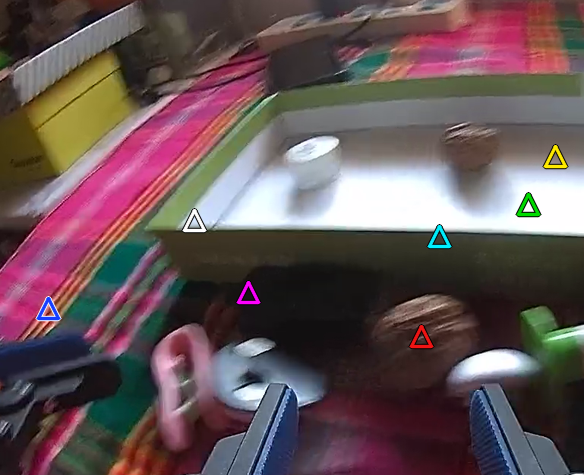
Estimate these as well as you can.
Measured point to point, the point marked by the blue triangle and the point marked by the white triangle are 12.5 cm apart.
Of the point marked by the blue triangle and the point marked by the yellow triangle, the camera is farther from the point marked by the blue triangle.
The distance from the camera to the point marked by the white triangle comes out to 25.0 cm.
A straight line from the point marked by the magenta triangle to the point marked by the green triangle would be 13.4 cm long.
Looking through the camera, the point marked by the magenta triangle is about 19.0 cm away.
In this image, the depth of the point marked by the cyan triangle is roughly 15.3 cm.
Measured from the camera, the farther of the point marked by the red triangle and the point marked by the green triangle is the point marked by the green triangle.
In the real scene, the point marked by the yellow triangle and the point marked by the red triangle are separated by 15.1 cm, point to point.
